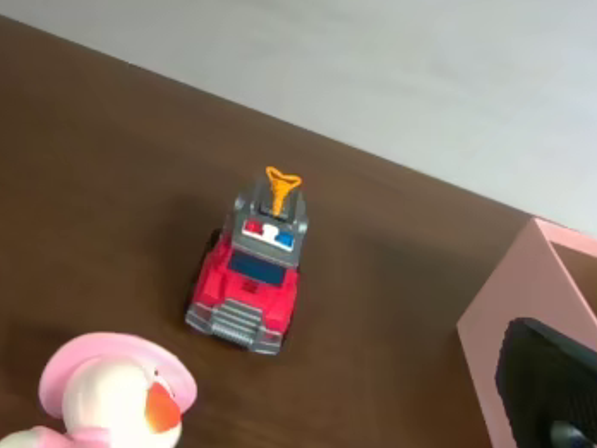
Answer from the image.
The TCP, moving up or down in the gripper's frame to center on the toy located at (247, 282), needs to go 0.13 m down.
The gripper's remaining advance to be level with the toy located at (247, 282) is 0.18 m.
